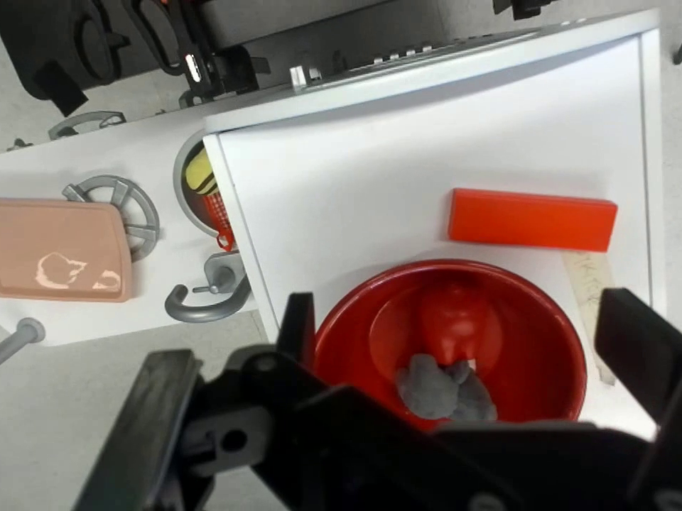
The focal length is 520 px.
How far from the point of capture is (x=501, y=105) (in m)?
0.285

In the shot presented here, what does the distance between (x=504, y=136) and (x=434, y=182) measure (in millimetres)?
47

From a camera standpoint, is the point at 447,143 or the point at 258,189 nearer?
the point at 447,143

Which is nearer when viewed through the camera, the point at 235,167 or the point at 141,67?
the point at 235,167

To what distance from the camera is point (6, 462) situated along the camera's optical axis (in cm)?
152.2

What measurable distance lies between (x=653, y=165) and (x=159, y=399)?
289 millimetres

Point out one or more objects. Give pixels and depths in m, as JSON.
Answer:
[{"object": "grey toy", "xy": [430, 389], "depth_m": 0.311}, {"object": "red bowl", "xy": [532, 347], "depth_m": 0.314}]

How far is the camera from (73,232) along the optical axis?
0.732 m

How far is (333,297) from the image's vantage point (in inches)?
13.41

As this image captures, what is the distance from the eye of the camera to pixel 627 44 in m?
0.265

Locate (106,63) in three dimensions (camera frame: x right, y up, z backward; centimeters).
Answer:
(-18.7, 15.3, -42.4)

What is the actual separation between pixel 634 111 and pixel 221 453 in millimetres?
274

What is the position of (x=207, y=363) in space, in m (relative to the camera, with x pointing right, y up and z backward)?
(-0.337, -0.273, -1.330)

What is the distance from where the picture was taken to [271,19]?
0.399m

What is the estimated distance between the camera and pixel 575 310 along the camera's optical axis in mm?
325

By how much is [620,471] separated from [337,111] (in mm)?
245

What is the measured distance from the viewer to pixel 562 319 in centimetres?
27.1

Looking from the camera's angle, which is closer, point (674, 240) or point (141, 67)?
point (141, 67)
